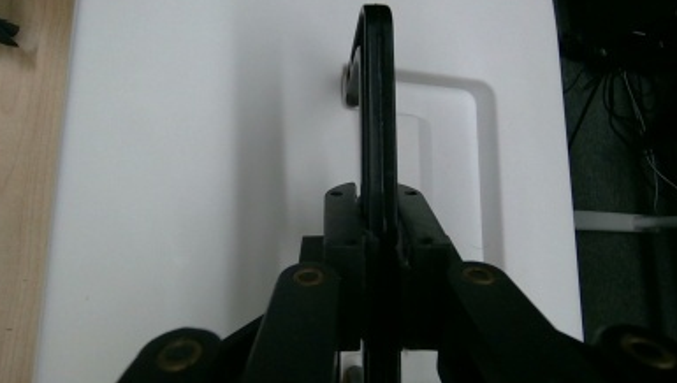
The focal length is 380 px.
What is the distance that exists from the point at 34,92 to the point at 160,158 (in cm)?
13.6

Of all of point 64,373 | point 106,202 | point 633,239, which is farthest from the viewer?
point 633,239

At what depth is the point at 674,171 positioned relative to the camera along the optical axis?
4.690 feet

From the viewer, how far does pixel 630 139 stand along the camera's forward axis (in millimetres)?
1401

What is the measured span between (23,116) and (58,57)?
46 millimetres

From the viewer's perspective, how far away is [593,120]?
1.332 metres

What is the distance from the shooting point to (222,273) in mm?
181

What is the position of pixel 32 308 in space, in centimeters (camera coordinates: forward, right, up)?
(23.3, -18.8, -7.2)

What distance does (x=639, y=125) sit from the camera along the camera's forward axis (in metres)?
1.411

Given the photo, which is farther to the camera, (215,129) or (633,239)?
(633,239)

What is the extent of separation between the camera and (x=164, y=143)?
0.609ft

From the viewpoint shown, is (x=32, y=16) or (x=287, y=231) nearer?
(x=287, y=231)

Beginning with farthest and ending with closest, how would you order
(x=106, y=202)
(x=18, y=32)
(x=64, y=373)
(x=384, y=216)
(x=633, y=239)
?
(x=633, y=239) > (x=18, y=32) > (x=106, y=202) > (x=64, y=373) > (x=384, y=216)

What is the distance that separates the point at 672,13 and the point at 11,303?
1608 mm

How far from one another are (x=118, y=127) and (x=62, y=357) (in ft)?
0.333

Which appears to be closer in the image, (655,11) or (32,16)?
(32,16)

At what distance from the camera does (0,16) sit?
0.796 feet

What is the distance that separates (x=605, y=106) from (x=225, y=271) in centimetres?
159.8

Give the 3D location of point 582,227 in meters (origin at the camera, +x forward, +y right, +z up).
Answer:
(1.244, 0.799, -0.118)

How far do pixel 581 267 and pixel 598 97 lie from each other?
0.611m

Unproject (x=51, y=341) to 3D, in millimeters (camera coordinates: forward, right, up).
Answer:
(153, -115, -61)

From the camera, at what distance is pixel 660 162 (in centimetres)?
141.1

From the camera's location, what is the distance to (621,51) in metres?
1.301
